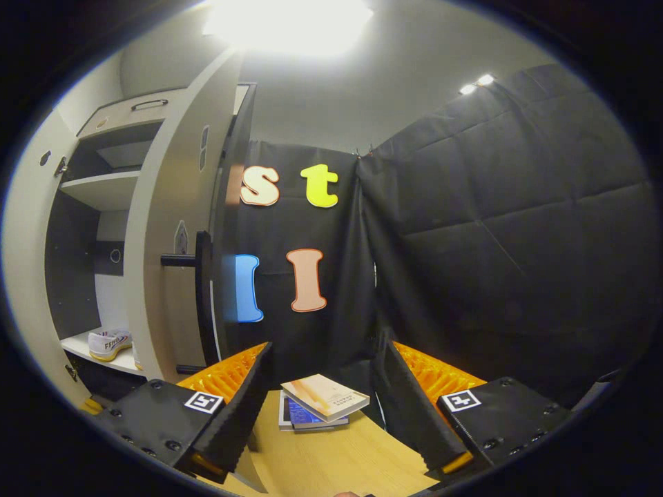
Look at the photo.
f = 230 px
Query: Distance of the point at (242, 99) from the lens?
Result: About 37.8 cm.
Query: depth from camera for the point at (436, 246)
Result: Maybe 70.2 cm.
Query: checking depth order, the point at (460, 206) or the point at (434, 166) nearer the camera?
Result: Pretty sure it's the point at (460, 206).
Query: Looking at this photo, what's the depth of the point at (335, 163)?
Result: Approximately 117.4 cm.
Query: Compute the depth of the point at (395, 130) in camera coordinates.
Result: That's 107.9 cm.
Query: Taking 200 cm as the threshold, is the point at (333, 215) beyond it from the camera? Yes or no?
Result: No.
